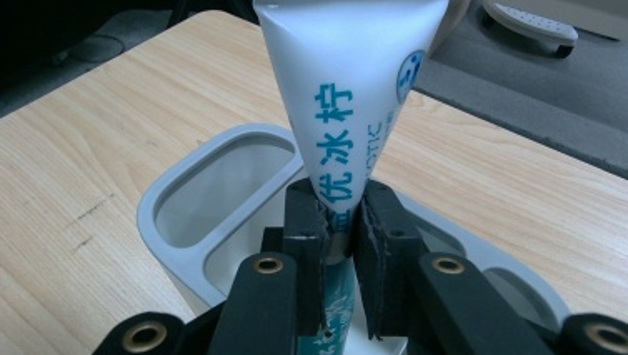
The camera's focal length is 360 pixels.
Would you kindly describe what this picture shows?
A black gripper holds a white and teal tube with Chinese lettering above a grey compartmented holder on a light wood-look table.
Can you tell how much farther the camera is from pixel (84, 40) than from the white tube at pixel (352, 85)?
Approximately 1354 mm.
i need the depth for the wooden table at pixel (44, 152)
Roughly 292 mm from the viewpoint.
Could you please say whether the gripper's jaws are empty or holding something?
Holding something.
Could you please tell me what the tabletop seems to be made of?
The tabletop seems to be made of light wood or a wood-look laminate.
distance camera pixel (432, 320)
That's 64 mm.
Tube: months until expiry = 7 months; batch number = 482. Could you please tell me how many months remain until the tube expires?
The tube has 7 months left until it expires.
